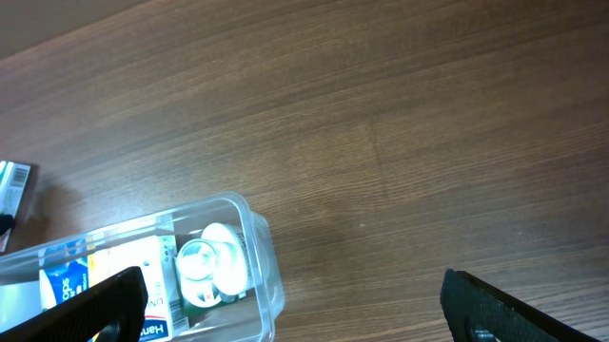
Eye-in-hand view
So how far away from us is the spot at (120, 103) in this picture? Looks like 42.6 cm.
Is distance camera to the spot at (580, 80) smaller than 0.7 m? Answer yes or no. Yes.
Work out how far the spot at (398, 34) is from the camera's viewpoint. The spot at (398, 34) sits about 37.1 cm away.
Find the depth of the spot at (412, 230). The spot at (412, 230) sits about 32.0 cm away.
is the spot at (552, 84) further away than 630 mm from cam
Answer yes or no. No.
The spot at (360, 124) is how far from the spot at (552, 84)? 20.6 cm or so.
